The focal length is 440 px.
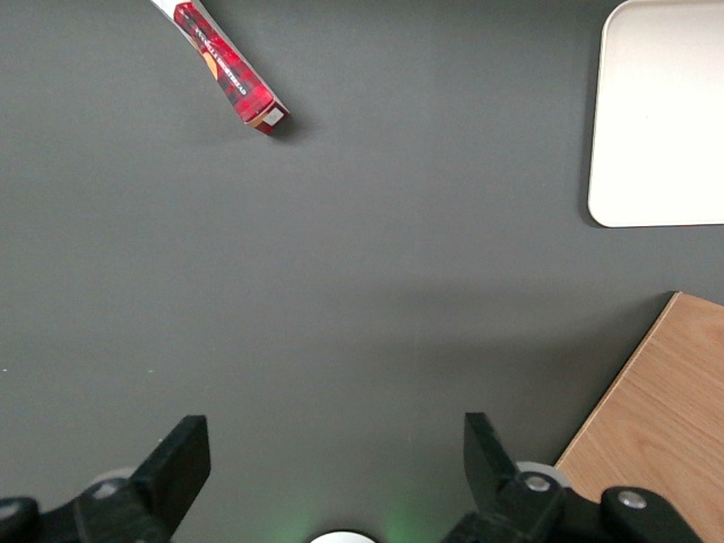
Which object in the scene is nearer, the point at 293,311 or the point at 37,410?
the point at 293,311

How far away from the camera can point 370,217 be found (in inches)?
22.59

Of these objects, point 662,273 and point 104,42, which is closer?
point 104,42

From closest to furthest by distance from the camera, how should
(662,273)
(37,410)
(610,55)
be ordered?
1. (610,55)
2. (662,273)
3. (37,410)

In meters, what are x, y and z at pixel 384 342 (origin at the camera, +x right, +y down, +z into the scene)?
(0.026, 0.090, 0.613)

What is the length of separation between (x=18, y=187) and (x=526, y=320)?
699 millimetres

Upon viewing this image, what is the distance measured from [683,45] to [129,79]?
671mm

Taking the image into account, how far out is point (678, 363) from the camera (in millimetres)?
531

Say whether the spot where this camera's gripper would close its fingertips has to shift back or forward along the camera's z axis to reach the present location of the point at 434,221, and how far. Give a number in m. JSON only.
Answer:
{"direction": "forward", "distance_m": 0.411}

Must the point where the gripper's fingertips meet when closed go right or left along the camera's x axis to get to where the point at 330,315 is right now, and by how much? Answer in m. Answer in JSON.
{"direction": "left", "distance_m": 0.035}

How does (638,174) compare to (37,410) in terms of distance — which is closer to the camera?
(638,174)

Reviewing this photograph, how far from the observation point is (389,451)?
65.3 centimetres

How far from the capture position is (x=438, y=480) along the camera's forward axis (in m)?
0.664

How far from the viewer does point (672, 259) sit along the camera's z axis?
0.582 metres

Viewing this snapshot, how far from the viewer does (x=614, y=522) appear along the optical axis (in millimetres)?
91

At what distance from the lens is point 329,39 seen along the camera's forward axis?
525mm

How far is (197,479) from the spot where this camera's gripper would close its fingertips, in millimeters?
49

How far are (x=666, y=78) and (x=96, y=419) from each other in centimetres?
89.6

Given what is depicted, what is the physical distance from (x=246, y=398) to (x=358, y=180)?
1.149 ft

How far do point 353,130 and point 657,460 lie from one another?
0.524 metres

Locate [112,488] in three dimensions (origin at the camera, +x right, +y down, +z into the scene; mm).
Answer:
(-60, 50, 104)

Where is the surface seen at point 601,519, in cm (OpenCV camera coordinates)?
(5.2, 5.4, 9.7)

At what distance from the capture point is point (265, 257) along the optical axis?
0.588 meters

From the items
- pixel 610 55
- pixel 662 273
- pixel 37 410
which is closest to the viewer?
pixel 610 55

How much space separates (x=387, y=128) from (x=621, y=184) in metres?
0.308

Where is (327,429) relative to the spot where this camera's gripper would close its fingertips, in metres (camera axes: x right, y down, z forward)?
(-0.044, 0.172, 0.483)

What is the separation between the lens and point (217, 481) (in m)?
0.670
